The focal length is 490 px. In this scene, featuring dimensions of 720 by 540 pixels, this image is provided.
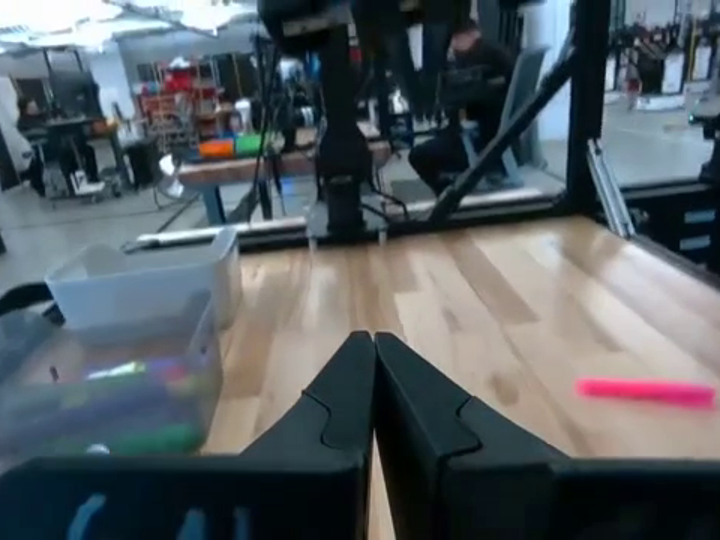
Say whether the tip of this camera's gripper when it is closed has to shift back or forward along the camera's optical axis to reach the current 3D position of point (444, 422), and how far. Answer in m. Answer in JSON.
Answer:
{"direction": "back", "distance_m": 0.043}

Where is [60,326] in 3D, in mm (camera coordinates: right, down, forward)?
(-337, 63, 527)

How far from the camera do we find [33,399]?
1.021 feet

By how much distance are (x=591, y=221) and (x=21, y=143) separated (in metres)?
4.597

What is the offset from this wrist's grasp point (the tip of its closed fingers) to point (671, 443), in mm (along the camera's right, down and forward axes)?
(193, 90, 206)

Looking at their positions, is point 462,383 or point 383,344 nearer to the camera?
point 383,344

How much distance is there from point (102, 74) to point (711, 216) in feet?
14.361

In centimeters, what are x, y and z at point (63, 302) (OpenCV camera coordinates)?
(-30.8, 3.3, 48.6)

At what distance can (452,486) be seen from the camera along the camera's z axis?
2.32 inches

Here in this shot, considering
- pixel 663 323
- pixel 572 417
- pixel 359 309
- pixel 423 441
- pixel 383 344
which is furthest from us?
pixel 359 309

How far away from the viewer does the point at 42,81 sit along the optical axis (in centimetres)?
386.0

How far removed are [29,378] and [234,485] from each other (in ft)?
1.613

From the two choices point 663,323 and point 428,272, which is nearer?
point 663,323

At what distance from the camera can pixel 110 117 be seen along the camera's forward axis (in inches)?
156.85

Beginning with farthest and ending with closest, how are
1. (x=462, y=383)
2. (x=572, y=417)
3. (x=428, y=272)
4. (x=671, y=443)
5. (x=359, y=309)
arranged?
(x=428, y=272) > (x=359, y=309) > (x=462, y=383) > (x=572, y=417) > (x=671, y=443)

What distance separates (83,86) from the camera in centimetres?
391.5

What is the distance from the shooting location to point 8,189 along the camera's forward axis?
150.47 inches

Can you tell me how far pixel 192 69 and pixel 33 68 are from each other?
4.390ft

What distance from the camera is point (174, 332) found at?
51.3 cm

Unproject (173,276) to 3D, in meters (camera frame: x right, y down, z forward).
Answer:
(-0.191, 0.007, 0.486)

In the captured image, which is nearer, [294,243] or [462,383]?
[462,383]

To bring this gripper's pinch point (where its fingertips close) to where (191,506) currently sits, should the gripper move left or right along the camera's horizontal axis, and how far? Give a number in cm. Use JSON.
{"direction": "left", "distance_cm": 1.7}

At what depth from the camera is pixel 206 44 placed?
3746 mm

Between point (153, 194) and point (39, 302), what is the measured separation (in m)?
3.761

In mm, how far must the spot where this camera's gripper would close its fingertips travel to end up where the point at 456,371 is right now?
319

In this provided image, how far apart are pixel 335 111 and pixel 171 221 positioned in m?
3.030

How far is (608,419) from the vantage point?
0.341m
